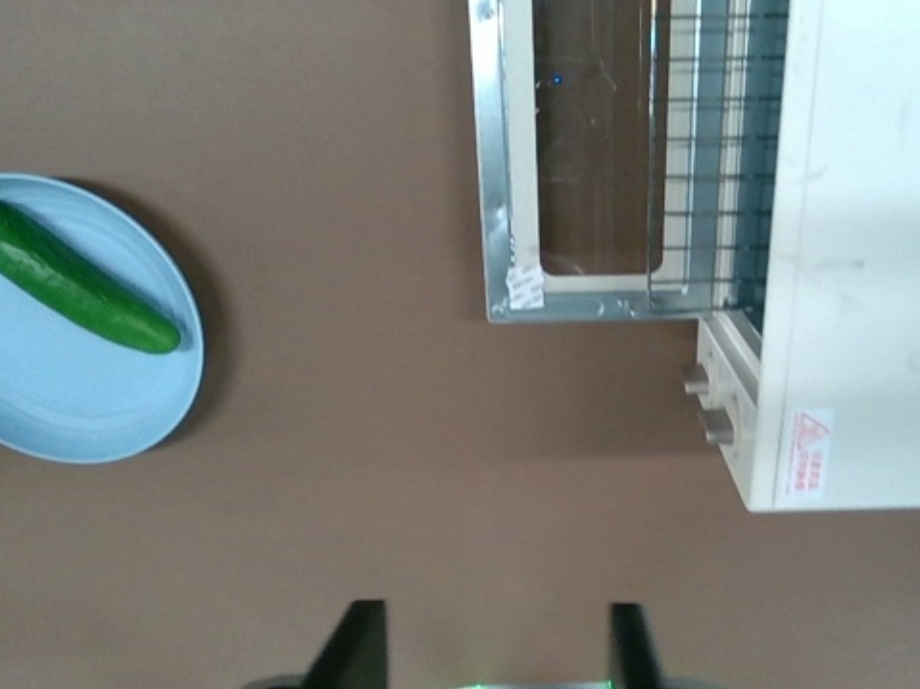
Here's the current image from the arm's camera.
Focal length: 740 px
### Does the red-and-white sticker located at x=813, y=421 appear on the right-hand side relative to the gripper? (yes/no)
Yes.

